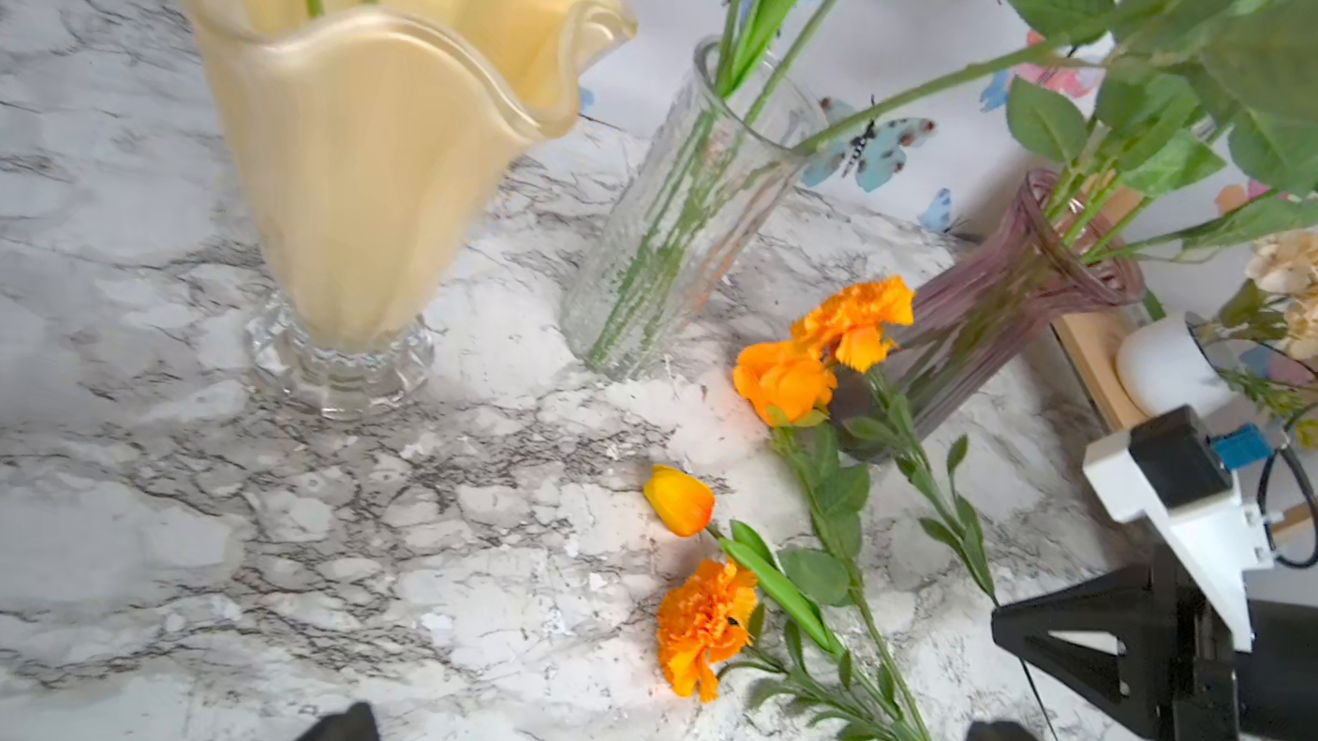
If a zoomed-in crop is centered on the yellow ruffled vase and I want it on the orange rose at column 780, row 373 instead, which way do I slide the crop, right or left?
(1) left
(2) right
(2)
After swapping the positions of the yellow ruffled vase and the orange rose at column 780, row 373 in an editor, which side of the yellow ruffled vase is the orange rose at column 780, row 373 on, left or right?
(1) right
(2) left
(2)
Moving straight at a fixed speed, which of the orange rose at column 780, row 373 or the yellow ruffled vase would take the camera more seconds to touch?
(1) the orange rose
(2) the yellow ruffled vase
(1)
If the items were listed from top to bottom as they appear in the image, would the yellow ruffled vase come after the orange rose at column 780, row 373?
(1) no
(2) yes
(1)
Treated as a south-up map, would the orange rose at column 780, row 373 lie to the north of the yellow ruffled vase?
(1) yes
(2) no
(1)
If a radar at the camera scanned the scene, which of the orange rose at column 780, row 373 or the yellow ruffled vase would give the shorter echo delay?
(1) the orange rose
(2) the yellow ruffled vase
(2)
